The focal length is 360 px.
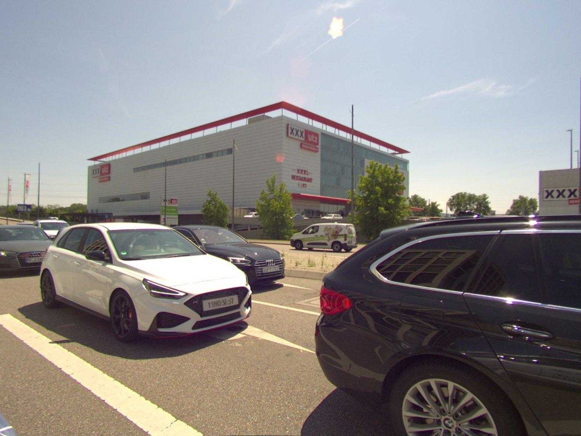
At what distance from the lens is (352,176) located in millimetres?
31057

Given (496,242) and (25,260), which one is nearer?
(496,242)

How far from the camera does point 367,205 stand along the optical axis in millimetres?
34986

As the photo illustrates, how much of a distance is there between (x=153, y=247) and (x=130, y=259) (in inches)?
53.7

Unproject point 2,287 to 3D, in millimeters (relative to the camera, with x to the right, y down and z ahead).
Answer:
(-6626, 1553, 7870)

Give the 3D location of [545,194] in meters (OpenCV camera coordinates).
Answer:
(21.11, -1.91, 31.81)

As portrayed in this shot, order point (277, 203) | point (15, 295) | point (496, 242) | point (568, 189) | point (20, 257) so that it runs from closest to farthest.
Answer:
point (496, 242), point (15, 295), point (20, 257), point (568, 189), point (277, 203)

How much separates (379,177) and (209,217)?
25.0m

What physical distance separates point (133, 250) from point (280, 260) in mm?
3094

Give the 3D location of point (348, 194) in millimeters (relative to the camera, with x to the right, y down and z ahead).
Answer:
(5729, -2257, 36500)

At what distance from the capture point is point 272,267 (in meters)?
7.77

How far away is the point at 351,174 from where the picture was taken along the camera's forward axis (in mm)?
30981

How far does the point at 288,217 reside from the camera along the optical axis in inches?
1656

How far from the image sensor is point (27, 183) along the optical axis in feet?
231

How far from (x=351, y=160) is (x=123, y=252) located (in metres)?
27.7

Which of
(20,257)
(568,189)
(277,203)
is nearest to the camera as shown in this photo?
(20,257)

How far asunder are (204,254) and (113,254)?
1404mm

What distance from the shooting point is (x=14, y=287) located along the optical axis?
314 inches

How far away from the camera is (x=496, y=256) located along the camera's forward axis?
205 cm

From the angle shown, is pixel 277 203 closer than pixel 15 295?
No

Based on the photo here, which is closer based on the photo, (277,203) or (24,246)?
(24,246)

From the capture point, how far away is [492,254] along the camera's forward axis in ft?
6.92

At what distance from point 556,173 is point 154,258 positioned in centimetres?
3571
